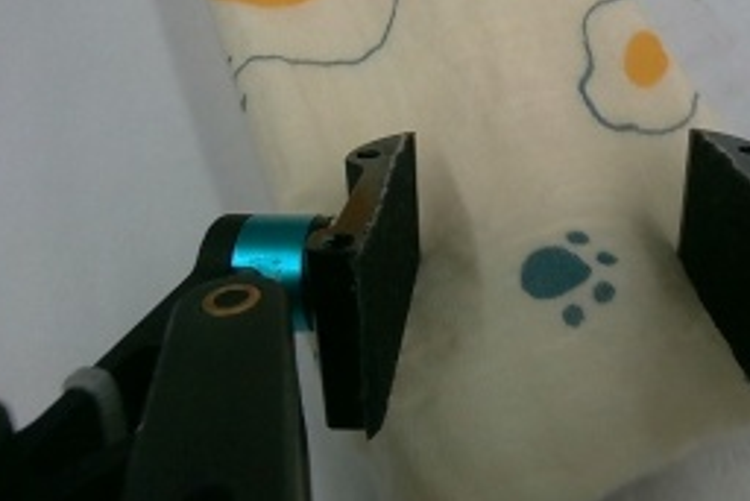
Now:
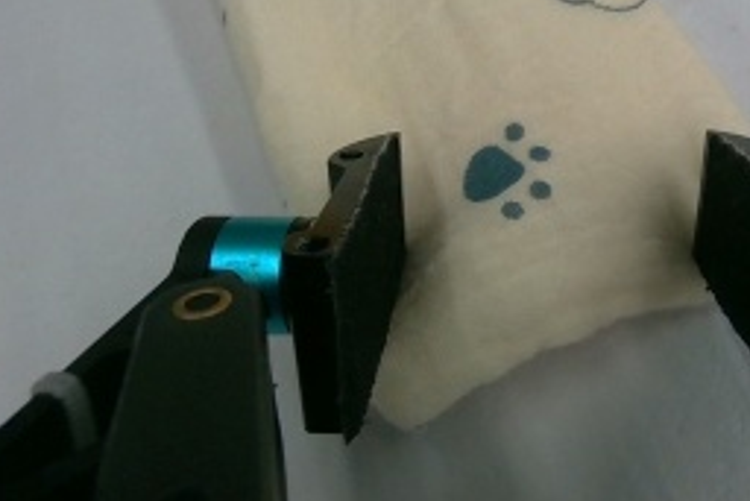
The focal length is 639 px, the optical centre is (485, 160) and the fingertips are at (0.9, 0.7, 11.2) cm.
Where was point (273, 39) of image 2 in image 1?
[294, 132]
